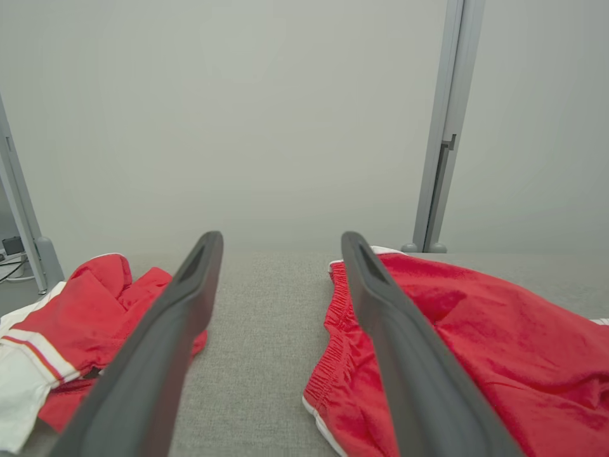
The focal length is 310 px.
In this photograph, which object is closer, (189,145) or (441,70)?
(441,70)

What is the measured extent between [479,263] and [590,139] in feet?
1.591

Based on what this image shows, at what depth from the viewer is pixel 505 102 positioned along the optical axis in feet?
2.073

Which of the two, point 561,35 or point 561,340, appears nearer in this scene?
point 561,340

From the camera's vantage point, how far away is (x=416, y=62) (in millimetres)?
608

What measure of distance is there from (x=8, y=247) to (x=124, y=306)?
1326 millimetres

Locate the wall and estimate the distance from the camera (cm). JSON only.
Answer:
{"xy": [266, 127], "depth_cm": 66.4}

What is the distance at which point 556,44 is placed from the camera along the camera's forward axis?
58.5 cm

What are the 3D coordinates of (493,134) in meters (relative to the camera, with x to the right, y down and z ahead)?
(0.401, -0.198, 0.659)

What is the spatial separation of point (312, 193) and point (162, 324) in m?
0.662

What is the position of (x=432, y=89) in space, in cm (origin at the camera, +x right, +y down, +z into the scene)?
(26.1, -28.2, 62.8)

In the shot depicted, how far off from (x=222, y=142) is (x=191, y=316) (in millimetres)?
658

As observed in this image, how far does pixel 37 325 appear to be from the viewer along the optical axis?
270mm

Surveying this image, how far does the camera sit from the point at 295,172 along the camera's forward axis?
701mm

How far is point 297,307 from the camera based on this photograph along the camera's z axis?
1.105 feet

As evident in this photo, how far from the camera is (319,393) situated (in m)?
0.212

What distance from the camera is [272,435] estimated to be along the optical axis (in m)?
0.213

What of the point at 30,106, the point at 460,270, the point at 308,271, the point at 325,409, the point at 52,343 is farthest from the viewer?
the point at 30,106
